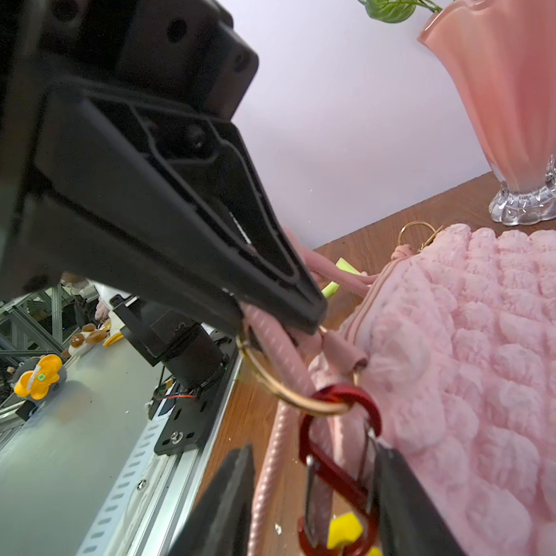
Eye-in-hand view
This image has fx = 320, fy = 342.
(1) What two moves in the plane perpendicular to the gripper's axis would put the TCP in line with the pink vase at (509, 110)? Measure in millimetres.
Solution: right: 221 millimetres / up: 80 millimetres
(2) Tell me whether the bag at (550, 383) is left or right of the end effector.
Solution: right
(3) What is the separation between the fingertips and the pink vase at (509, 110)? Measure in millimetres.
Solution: approximately 398 millimetres
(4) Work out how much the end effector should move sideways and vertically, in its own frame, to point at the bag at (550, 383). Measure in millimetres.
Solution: right: 117 millimetres / down: 24 millimetres
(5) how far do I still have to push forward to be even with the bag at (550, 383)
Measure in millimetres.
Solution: approximately 53 millimetres
